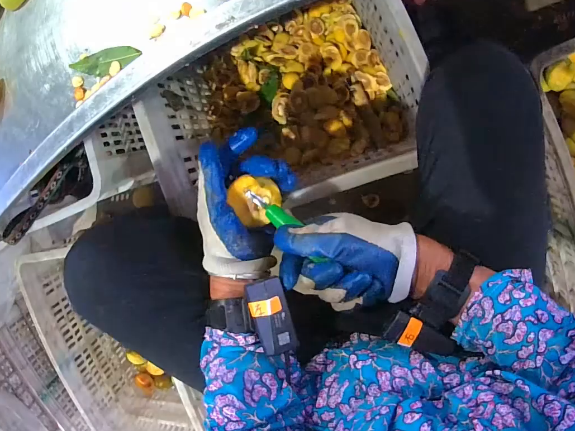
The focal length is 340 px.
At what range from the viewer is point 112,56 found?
0.269 m

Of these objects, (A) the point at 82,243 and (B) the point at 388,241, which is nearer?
(B) the point at 388,241

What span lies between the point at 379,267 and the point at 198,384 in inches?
8.69

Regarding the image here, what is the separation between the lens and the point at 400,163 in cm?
37.3

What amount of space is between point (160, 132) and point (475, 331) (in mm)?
437

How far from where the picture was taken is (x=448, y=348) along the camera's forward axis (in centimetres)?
28.3

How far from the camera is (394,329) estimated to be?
28.8 cm

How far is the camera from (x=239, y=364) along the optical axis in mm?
294

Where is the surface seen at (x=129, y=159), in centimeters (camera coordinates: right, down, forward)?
(-27.8, -10.3, 55.9)

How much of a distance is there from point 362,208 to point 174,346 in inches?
18.21

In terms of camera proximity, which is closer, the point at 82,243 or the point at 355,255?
the point at 355,255

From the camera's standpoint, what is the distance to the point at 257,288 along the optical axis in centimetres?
29.4

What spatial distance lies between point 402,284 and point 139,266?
0.815 feet

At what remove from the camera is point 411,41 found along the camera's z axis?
0.331 m

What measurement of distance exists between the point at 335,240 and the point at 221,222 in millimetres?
106

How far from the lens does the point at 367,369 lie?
11.58 inches

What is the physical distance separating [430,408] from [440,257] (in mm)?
134

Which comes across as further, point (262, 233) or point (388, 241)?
point (262, 233)

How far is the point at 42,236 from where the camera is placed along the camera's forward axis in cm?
80.9

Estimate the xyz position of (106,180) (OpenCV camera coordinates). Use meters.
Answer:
(-0.279, -0.059, 0.478)

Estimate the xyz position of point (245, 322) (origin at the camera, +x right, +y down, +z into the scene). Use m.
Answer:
(-0.040, 0.100, 0.311)
